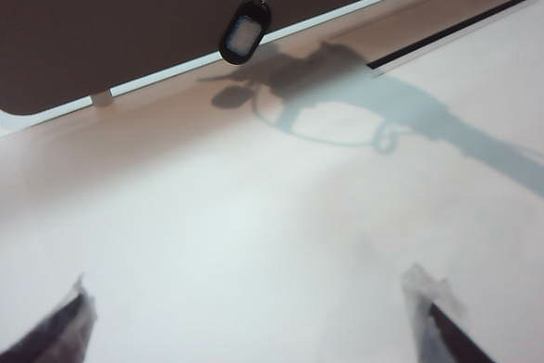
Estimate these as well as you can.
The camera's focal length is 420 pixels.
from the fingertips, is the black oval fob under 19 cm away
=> no
